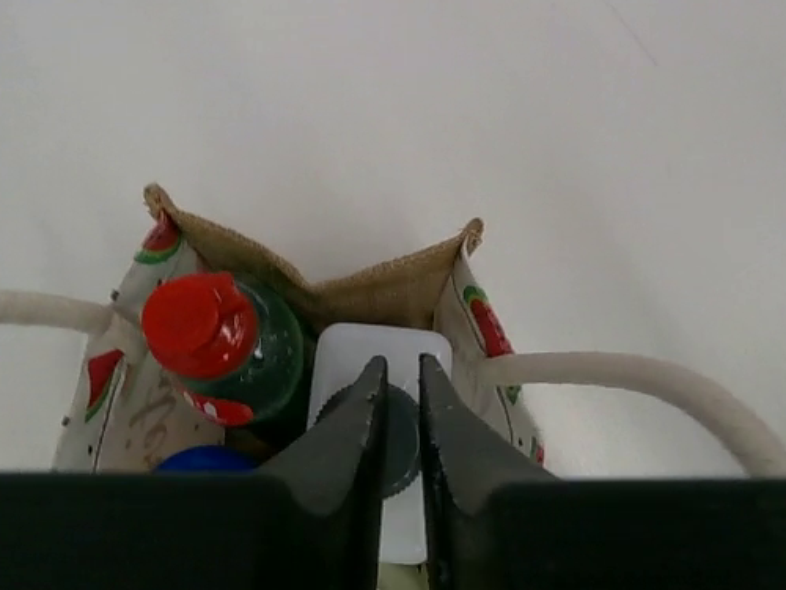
Side offset from my fingertips to the red-capped bottle at (198, 323), in centimetres? Format: JSON Use signs: + is right. -> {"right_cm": -5.3}
What's the remaining forward stroke to the red-capped bottle at (198, 323), in centimetres? Format: JSON -> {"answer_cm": 1.5}
